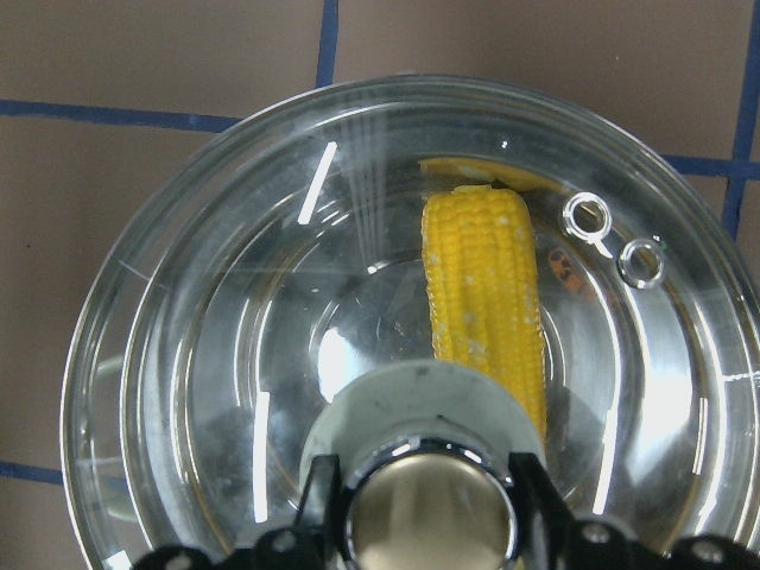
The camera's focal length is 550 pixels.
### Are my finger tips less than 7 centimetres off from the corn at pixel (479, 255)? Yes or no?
no

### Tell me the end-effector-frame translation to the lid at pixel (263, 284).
left 6.7 centimetres, up 4.7 centimetres, forward 9.9 centimetres

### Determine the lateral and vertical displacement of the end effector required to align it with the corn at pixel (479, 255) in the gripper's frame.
right 2.8 centimetres, up 6.2 centimetres

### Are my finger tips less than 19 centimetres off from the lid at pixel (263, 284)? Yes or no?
yes

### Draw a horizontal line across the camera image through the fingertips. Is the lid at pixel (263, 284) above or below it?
above

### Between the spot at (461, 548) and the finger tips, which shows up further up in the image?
the finger tips

